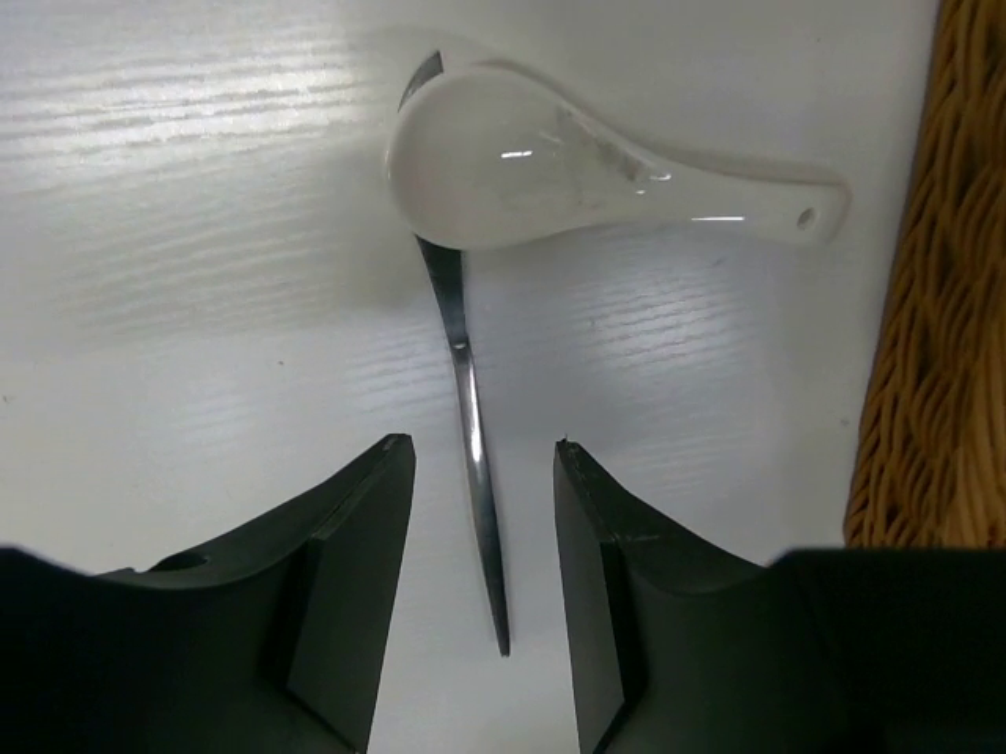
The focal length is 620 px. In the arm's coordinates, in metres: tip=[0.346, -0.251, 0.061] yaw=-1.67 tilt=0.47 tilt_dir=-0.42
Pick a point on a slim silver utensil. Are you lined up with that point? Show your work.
Slim silver utensil: pixel (445, 263)
Where the gripper would land: (460, 371)
Offset right in the image ≈ -0.003 m
Offset up in the image ≈ 0.035 m
Image right, in the arm's axes = (cos(yaw), sin(yaw)) = (cos(-1.67), sin(-1.67)) = (-0.099, -0.995)
Image up, in the arm's axes = (-sin(yaw), cos(yaw)) = (0.995, -0.099)
Move = offset right × image right + offset up × image up = -0.003 × (-0.099, -0.995) + 0.035 × (0.995, -0.099) = (0.035, 0.000) m
Goal = tip + move = (0.346, -0.251) + (0.035, 0.000) = (0.381, -0.251) m
Length of the move = √(0.035² + 0.000²) = 0.035 m
Lined up (within 0.02 m)? 0.035 ≥ 0.02, so no
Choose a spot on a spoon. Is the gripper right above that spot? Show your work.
Spoon: pixel (497, 164)
Where the gripper would land: (460, 371)
Offset right in the image ≈ 0.009 m
Offset up in the image ≈ 0.063 m
Image right, in the arm's axes = (cos(yaw), sin(yaw)) = (cos(-1.67), sin(-1.67)) = (-0.099, -0.995)
Image up, in the arm's axes = (-sin(yaw), cos(yaw)) = (0.995, -0.099)
Move = offset right × image right + offset up × image up = 0.009 × (-0.099, -0.995) + 0.063 × (0.995, -0.099) = (0.062, -0.015) m
Goal = tip + move = (0.346, -0.251) + (0.062, -0.015) = (0.408, -0.266) m
Length of the move = √(0.062² + (-0.015)²) = 0.064 m
Lined up (within 0.02 m)? 0.064 ≥ 0.02, so no
